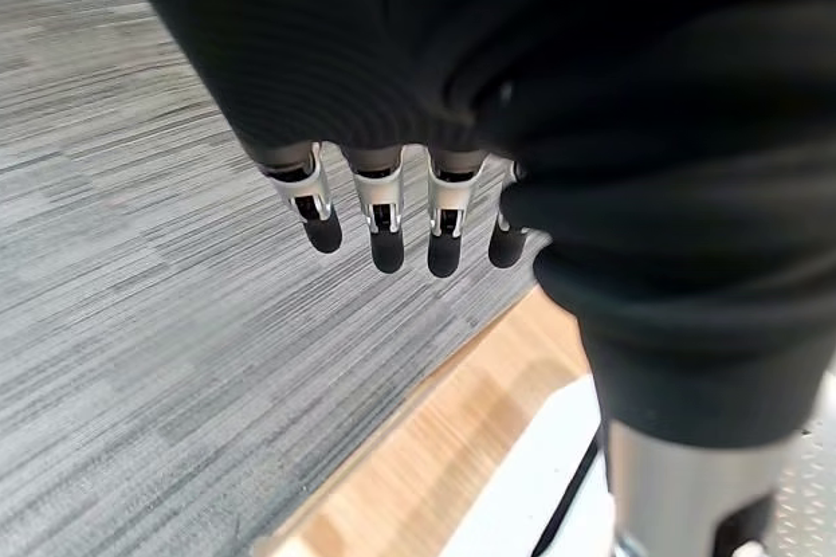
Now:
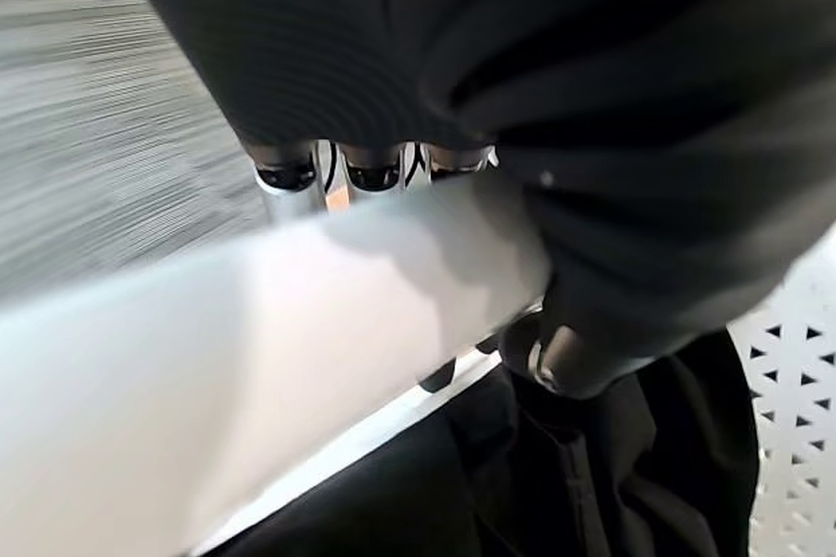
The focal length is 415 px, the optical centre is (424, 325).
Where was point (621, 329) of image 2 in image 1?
on the gripper
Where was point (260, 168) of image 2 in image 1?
on the gripper
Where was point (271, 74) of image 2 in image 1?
on the gripper
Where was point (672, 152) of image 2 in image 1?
on the gripper
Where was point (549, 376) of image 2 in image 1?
on the gripper
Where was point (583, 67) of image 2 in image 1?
on the gripper
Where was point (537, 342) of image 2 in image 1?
on the gripper
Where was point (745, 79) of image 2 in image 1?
on the gripper
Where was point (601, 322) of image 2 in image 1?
on the gripper
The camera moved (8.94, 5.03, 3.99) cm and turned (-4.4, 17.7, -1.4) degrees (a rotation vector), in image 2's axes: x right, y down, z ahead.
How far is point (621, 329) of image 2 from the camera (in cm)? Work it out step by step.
Same point in image 1: it moves with the camera, so can't triangulate
Depth ≈ 7.1 cm
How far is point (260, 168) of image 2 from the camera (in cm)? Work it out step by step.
Same point in image 1: it moves with the camera, so can't triangulate
Depth ≈ 10.0 cm
